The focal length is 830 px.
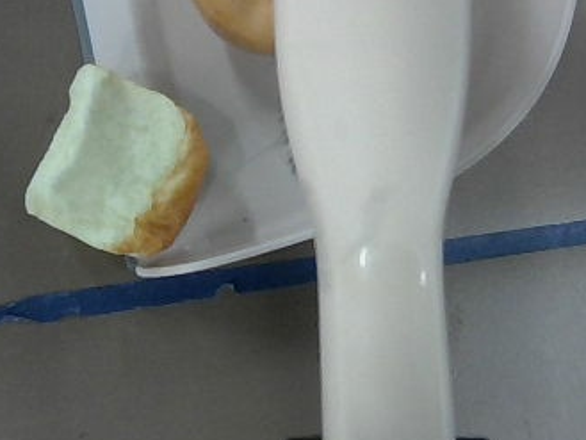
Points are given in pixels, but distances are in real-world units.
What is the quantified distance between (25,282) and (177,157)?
0.072 meters

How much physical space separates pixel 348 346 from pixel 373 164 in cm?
3.3

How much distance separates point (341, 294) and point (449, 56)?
1.91 inches

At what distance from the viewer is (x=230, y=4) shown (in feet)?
0.904

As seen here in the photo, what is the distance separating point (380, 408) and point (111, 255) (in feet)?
0.568

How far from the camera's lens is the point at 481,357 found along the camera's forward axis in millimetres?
323

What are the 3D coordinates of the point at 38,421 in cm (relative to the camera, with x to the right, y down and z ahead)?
(-8.6, 6.8, 28.5)

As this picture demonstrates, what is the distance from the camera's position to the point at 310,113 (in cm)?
15.3

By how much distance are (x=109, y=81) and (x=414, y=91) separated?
0.140 metres

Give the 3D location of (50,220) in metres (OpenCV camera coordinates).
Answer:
(-0.076, 0.000, 0.262)

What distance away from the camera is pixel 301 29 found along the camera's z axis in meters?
0.153

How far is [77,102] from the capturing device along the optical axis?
0.260m

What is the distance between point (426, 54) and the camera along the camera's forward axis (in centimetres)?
14.9

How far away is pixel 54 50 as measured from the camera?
296 mm

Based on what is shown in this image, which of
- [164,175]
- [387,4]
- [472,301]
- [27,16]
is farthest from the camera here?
[472,301]

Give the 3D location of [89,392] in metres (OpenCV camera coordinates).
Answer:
(-0.070, 0.060, 0.290)

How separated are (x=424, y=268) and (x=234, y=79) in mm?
175

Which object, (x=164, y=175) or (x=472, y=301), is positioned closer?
(x=164, y=175)

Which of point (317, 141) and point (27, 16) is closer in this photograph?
point (317, 141)

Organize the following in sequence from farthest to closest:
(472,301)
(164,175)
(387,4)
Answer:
(472,301)
(164,175)
(387,4)

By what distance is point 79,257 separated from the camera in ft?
0.960

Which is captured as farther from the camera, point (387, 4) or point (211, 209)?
point (211, 209)

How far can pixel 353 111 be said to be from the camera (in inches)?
5.88
